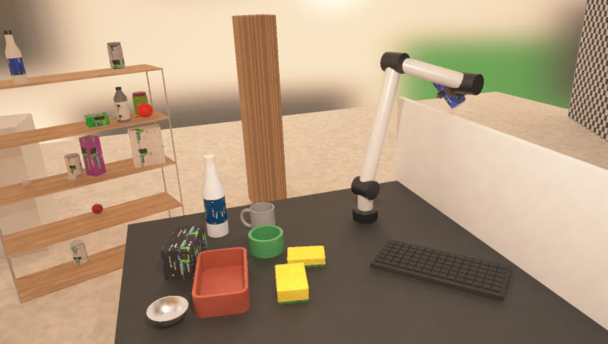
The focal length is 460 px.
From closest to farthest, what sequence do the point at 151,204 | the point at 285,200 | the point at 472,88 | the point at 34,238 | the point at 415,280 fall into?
the point at 415,280
the point at 472,88
the point at 285,200
the point at 34,238
the point at 151,204

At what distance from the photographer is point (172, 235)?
1141 millimetres

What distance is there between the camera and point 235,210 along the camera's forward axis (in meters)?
1.449

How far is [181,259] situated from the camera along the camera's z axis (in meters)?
1.075

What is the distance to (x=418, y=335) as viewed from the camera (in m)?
0.882

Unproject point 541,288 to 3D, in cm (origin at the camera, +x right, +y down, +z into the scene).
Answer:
(52.1, 25.6, 100.3)

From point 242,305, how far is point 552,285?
2.195ft

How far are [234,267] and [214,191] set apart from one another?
225 mm

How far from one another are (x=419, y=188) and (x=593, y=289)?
0.647 m

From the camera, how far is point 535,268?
1.031 m

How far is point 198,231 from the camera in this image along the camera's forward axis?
3.783ft

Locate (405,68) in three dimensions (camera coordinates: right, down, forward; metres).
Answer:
(0.276, -0.282, 1.245)

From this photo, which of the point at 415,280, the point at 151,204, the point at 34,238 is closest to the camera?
the point at 415,280

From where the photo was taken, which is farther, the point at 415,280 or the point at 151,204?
the point at 151,204

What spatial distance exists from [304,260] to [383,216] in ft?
1.172

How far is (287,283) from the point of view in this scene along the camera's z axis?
0.998 meters

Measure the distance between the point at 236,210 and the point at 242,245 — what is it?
0.756ft

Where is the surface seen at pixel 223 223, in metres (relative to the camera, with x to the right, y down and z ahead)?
(-0.226, 0.146, 1.281)

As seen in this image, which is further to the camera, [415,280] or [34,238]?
[34,238]

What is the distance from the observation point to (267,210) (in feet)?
4.262

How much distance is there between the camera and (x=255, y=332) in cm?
91.0

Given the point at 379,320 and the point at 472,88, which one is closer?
the point at 379,320

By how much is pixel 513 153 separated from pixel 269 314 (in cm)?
65.5
